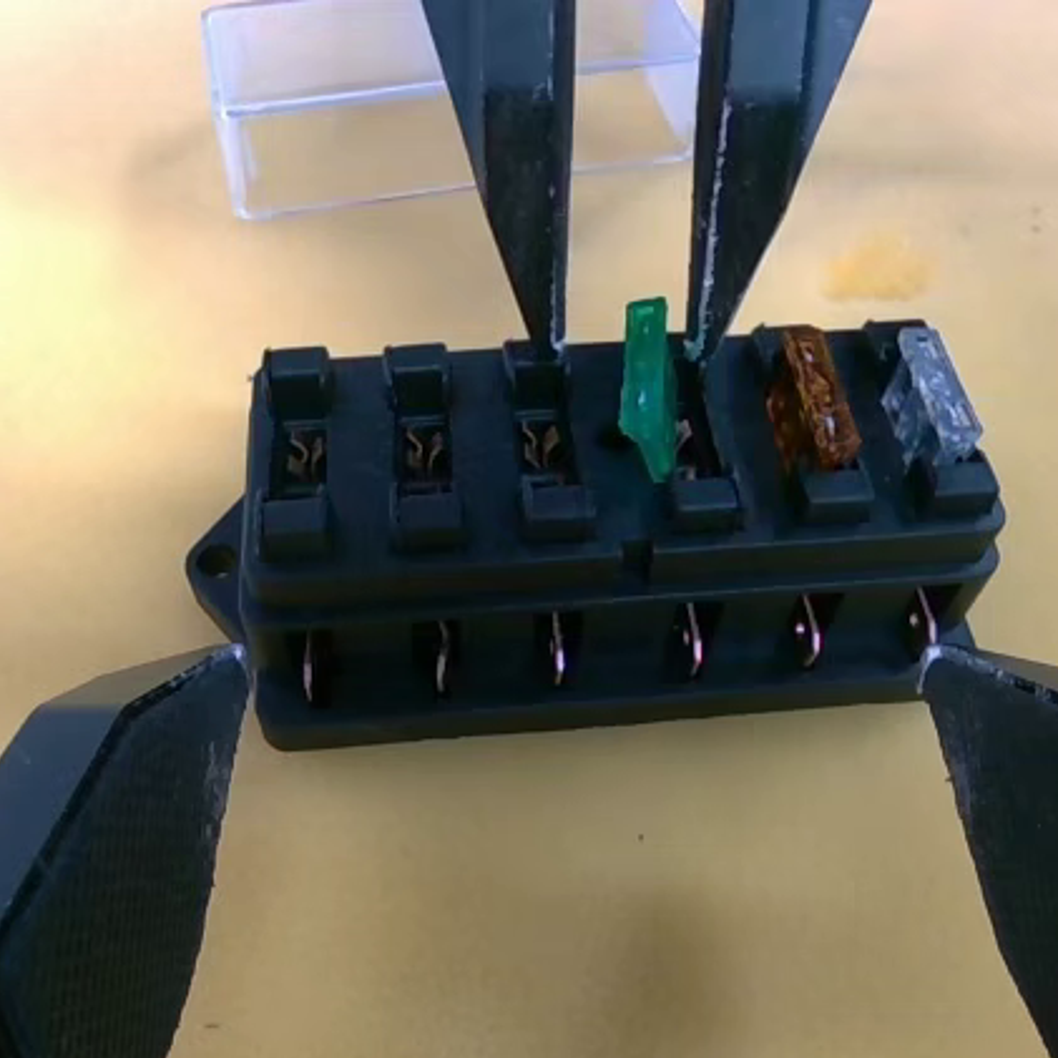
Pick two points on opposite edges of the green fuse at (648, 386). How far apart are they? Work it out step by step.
Real span: about 2.3 cm
Edges: (648, 300), (648, 473)
Apparent span = 473 - 300 = 173 px
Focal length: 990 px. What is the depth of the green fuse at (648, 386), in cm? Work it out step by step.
Depth = focal length * real span / apparent span = 990 * 2.3 / 173 = 13.2 cm
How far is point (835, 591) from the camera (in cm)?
13.4
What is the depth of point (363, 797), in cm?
13.9
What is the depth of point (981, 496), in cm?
12.7
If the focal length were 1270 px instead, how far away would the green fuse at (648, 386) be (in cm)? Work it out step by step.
Depth = focal length * real span / apparent span = 1270 * 2.3 / 173 = 16.9 cm
